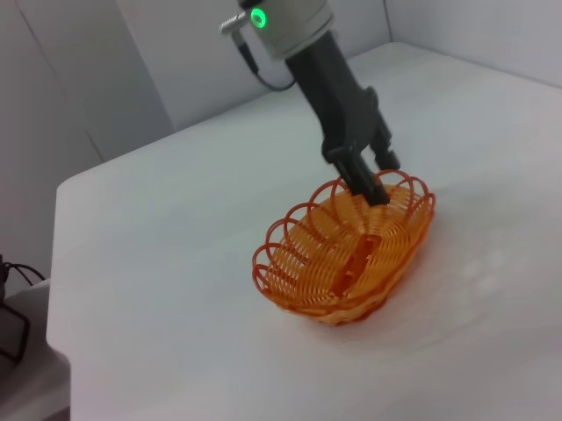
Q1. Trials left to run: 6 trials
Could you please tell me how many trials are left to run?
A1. There are 6 trials left to run.

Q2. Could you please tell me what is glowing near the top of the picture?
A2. A green ring-shaped light

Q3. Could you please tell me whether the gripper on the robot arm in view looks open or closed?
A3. It is hard to tell for certain from this angle, but the gripper seems to be slightly open.

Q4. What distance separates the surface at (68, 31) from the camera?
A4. Its depth is about 42.8 inches.

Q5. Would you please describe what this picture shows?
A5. A robot arm with a dark gripper and a glowing green light reaches down over an orange woven basket on a white table.

